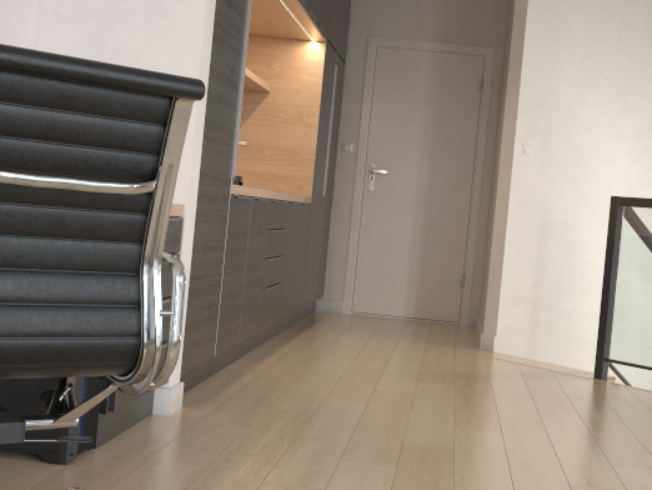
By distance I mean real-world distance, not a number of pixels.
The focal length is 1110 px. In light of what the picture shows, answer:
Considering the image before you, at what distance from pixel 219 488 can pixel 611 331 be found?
11.3 ft

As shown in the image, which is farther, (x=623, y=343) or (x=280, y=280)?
(x=280, y=280)

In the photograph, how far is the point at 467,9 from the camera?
8.38 m

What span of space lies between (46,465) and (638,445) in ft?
7.23

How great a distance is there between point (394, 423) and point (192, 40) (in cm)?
160

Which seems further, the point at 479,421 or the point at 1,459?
the point at 479,421

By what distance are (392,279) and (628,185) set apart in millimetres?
1965

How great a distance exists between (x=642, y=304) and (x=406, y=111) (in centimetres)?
316

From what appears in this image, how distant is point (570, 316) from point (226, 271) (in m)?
3.20

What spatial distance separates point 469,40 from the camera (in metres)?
8.38

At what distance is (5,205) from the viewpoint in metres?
1.93

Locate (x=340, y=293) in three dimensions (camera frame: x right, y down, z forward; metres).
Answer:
(0.11, 0.37, 8.54)

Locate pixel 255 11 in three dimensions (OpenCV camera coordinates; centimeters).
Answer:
(-40, -134, 641)

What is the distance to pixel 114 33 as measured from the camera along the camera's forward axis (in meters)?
4.01

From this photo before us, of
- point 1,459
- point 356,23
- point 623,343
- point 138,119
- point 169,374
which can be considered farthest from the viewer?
point 356,23

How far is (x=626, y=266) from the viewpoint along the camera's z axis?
588 cm

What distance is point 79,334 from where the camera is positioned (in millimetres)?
2040

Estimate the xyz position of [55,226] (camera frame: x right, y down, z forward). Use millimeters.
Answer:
(-475, -33, 1995)

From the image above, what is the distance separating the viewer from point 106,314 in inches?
81.7

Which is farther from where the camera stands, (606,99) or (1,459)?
(606,99)

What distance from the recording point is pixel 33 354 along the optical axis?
6.54ft

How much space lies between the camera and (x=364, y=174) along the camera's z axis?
8.50 meters

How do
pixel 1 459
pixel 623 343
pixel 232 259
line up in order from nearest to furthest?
pixel 1 459 < pixel 232 259 < pixel 623 343
